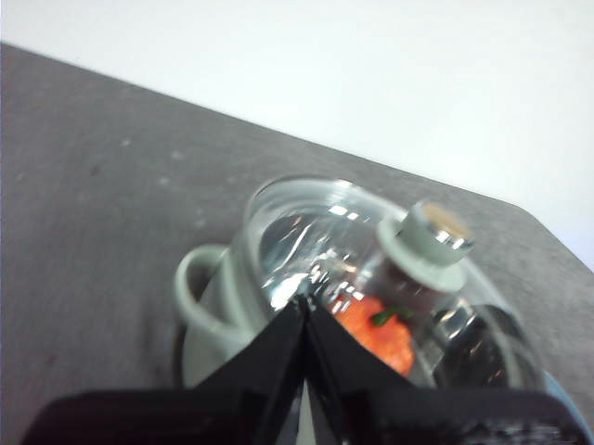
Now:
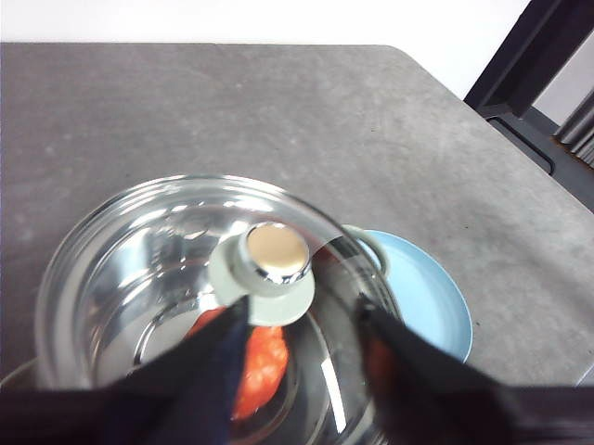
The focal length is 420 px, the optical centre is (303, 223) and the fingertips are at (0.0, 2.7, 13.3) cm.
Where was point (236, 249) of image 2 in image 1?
[409, 214]
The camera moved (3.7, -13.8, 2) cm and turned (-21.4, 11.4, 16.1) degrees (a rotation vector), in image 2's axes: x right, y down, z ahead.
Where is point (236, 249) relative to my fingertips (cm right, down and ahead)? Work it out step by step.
Same point in image 1: (409, 214)
Lens distortion: small
With the camera's turn undone = (409, 214) rotated by (21.4, -11.4, -16.1) degrees = (299, 32)
Parallax in y = 32 - 249 = -217 px
Pixels from centre = 32 - 223 = -191 px
Depth = (focal length * move down - pixels from centre * move ahead) / parallax = (420 * (-13.8) - (-191) * 2) / (-217) = (-5796 - (-382)) / (-217) = -5414 / (-217) = 24.9 cm
Right of the camera = (x - centre x) * depth / focal length = (236 - 303) * 24.9 / 420 = -4.0 cm
Down from the camera = (y - centre y) * depth / focal length = (249 - 223) * 24.9 / 420 = 1.5 cm
From the fingertips = (right, down, depth) - fingertips = (-4.0, 1.5, 24.9) - (0.0, 2.7, 13.3) = (-4.0, -1.2, 11.6) cm
Would the fingertips close on that exact spot? no
